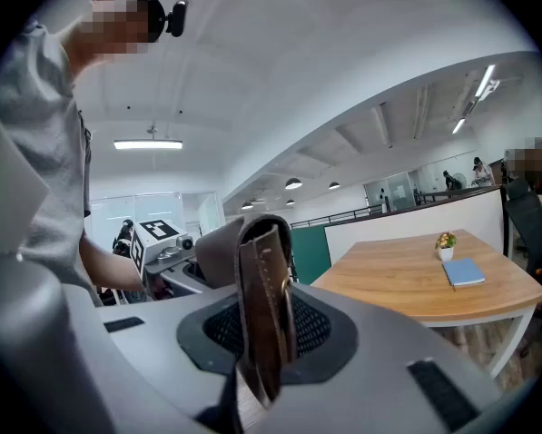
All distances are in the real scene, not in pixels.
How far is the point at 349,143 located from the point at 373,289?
5.657 m

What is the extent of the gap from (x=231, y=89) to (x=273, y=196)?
5375mm

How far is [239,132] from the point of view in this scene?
2777 millimetres

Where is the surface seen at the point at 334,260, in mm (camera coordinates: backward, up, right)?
(-1468, -506, 736)

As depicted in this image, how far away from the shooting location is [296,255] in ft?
6.455

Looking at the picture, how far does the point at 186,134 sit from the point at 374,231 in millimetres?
3863

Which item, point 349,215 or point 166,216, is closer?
point 166,216

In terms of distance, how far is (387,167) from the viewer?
4776 mm

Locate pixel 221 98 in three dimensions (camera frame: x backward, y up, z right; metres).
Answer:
(-2.063, 2.278, -0.965)

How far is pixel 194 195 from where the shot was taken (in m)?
3.297

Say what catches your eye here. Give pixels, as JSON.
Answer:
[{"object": "strap", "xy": [263, 302]}]

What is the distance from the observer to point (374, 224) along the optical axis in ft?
3.641

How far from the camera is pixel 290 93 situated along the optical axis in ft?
5.456

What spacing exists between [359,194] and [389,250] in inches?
255.65

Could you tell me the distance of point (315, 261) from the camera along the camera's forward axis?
171.4 cm

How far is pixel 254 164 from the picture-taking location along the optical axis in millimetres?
2438

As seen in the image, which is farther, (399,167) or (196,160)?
(399,167)

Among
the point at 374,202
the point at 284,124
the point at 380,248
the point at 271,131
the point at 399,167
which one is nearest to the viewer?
the point at 380,248
